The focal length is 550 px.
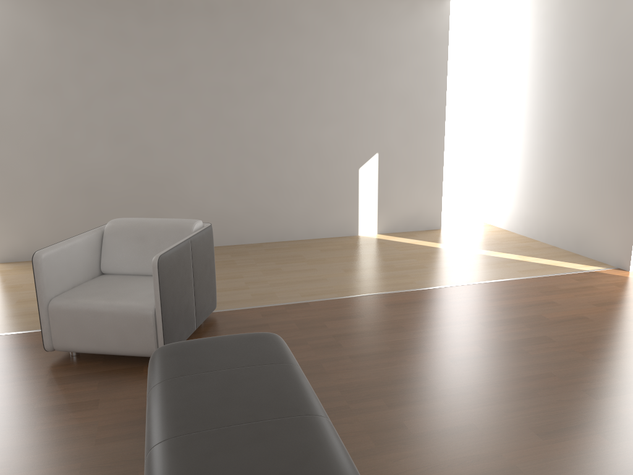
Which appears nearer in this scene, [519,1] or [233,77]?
[233,77]

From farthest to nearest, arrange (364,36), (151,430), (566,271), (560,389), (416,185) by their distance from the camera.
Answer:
(416,185)
(364,36)
(566,271)
(560,389)
(151,430)

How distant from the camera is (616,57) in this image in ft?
15.7

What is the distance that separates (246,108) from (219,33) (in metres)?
0.77

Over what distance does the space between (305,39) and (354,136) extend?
114 centimetres

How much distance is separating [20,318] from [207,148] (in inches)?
98.5

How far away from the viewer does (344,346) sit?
133 inches

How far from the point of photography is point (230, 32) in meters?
5.46

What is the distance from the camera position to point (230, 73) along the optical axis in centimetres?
555

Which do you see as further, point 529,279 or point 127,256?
point 529,279

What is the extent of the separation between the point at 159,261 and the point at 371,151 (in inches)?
144

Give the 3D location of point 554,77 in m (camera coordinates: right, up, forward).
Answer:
(2.41, 1.61, 5.53)

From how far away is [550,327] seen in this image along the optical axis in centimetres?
362

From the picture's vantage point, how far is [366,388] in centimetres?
286

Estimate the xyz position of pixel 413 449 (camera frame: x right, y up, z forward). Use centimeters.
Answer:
(41, -91, 234)

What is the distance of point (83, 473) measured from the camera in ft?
7.27

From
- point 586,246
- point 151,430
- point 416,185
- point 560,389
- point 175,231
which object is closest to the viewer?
point 151,430

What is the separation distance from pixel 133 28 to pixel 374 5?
2469 millimetres

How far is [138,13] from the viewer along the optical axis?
17.0 feet

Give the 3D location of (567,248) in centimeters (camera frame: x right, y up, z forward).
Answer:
(254, -12, 554)

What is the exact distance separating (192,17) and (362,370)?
395 cm

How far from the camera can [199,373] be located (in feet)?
7.53
